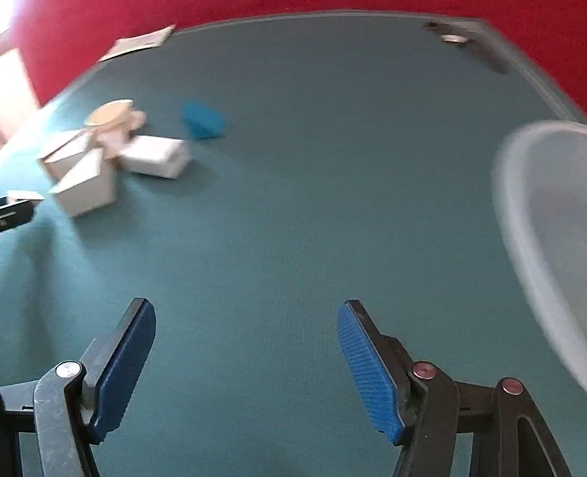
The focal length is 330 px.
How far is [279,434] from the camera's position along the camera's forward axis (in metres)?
0.126

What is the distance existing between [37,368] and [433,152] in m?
0.309

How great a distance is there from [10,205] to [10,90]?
68.91 inches

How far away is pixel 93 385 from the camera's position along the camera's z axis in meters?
0.062

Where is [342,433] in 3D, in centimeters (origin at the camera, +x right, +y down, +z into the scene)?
(2.4, 8.4, 12.4)

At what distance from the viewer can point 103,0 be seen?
20.59 inches

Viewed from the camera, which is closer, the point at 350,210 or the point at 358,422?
the point at 358,422

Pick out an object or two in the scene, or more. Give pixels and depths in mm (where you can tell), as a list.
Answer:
- dark wristwatch (466,43): 369 mm
- clear plastic bowl (527,228)

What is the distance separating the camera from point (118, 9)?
1.777 ft

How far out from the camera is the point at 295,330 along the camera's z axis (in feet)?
0.517

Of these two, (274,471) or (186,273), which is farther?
(186,273)

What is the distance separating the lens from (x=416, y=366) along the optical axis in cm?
7.9

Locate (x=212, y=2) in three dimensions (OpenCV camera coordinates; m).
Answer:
(-0.147, -0.478, 0.531)

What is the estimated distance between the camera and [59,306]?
173 millimetres

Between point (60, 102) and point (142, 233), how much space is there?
16.45 inches

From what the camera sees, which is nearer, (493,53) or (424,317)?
(424,317)

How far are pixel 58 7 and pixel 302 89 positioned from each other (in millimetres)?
770

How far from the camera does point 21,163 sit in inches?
11.94
